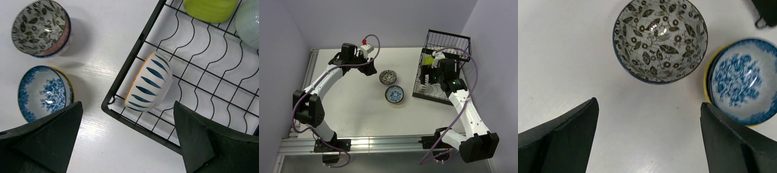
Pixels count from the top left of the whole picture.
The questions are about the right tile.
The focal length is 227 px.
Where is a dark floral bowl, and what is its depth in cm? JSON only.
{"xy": [659, 38], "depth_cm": 32.9}
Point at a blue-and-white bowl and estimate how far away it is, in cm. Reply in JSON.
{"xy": [750, 80], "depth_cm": 35.0}
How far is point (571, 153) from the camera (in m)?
0.105
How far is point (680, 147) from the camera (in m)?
0.344
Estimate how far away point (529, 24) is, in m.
0.316
